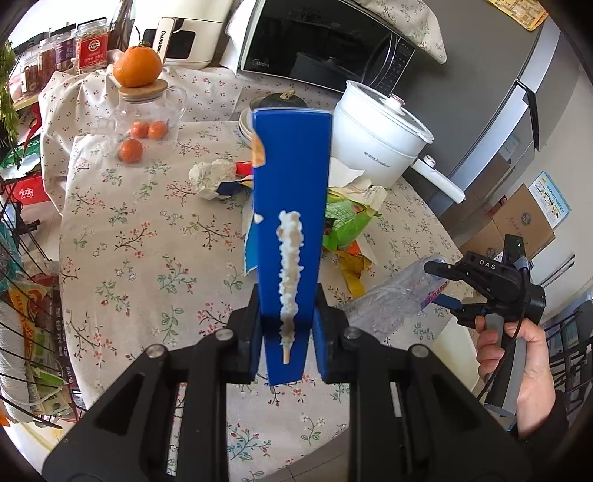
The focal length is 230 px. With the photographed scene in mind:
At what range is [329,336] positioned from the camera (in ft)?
0.249

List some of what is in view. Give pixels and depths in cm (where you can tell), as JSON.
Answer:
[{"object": "flat blue carton", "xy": [291, 207], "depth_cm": 7.3}, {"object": "microwave", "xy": [325, 43], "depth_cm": 39.0}, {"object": "white cooking pot", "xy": [378, 136], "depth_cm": 39.0}, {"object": "wire basket", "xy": [26, 315]}, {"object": "bottle", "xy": [393, 296], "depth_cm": 24.4}, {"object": "crumpled paper ball", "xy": [211, 176], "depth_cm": 28.4}]

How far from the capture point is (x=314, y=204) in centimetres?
7.4

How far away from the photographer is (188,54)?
0.371 metres

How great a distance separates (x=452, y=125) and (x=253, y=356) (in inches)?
31.62

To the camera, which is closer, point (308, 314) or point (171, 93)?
point (308, 314)

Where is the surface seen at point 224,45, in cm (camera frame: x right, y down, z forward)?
(-16.7, -50.0, 43.5)

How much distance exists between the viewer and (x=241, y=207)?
1.086 ft

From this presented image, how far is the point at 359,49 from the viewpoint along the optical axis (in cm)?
41.6

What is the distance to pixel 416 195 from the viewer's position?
0.569 metres

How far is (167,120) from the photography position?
355mm

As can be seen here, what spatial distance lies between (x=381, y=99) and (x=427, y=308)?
0.441m

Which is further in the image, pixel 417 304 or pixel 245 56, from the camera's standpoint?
pixel 245 56

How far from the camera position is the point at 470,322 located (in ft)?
0.737

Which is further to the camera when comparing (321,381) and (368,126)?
(368,126)

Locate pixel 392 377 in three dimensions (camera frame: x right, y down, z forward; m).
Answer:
(0.037, 0.051, 0.062)

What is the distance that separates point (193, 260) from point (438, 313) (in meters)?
0.409

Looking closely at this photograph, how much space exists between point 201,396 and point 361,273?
0.311 meters
